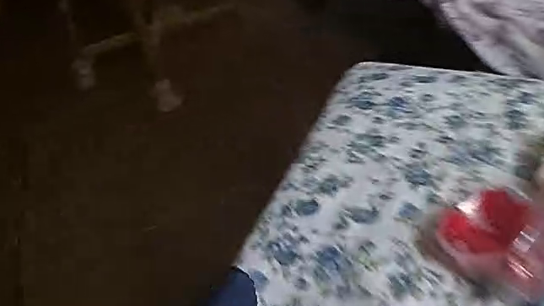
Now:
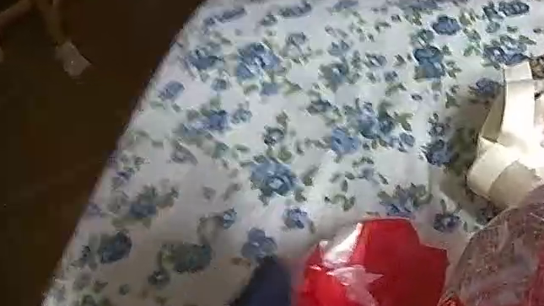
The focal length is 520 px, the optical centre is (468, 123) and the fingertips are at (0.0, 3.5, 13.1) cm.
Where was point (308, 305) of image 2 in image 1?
[450, 229]
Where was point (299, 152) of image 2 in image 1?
[434, 164]
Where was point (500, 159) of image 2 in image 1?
out of view
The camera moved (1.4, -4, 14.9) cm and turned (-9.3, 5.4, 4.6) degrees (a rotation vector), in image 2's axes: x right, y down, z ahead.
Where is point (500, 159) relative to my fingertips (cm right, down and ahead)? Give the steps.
In image 1: out of view, so can't triangulate
Depth: about 18.6 cm
Right of the camera = (x - centre x) * depth / focal length = (500 - 468) * 18.6 / 520 = 1.1 cm
Down from the camera = (y - centre y) * depth / focal length = (159 - 123) * 18.6 / 520 = 1.3 cm
Offset = (right, down, depth) - fingertips = (1.1, 1.3, 18.6) - (0.0, 3.5, 13.1) = (1.1, -2.2, 5.5) cm
Between the fingers? no
